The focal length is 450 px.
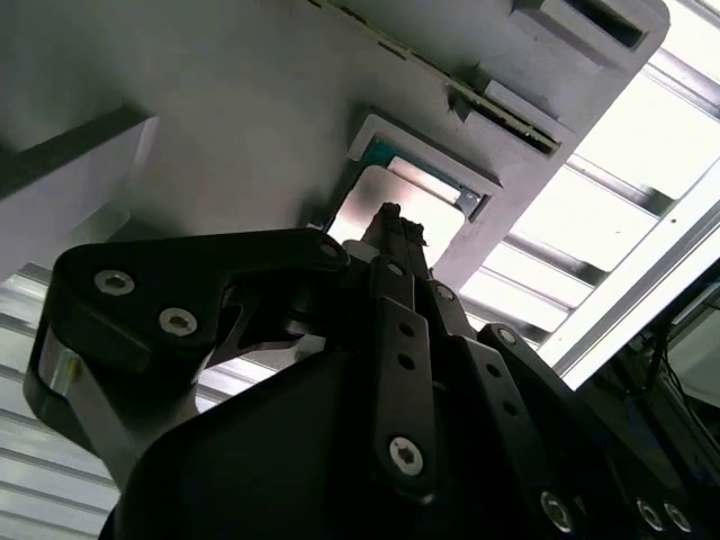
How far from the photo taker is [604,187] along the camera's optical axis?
18.0 centimetres

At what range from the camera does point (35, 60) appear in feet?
0.514

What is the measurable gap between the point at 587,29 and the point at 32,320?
27.3 cm

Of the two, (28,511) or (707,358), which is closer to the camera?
(28,511)

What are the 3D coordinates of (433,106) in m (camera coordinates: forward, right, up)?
(0.159, 0.027, 0.058)

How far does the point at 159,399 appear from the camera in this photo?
7.0 cm

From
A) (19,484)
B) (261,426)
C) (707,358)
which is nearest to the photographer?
(261,426)

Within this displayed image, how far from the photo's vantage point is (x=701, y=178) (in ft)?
0.578

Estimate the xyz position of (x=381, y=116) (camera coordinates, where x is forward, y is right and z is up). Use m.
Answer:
(0.154, 0.008, 0.052)

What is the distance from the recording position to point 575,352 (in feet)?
0.745

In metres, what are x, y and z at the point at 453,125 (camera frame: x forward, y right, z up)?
(0.162, 0.035, 0.052)

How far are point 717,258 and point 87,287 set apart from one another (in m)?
0.236

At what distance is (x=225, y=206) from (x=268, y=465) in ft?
0.460

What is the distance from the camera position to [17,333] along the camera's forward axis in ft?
0.765

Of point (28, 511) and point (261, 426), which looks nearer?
point (261, 426)

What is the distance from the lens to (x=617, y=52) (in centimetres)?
12.6

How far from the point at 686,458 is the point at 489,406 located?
1.009 meters

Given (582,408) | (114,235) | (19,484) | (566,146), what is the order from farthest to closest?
(19,484) > (114,235) > (566,146) > (582,408)

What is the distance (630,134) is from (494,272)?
7.6 cm

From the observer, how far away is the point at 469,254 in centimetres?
19.1

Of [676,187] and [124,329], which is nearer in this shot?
[124,329]

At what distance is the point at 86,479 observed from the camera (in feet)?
0.992

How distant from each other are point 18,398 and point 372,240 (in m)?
0.249
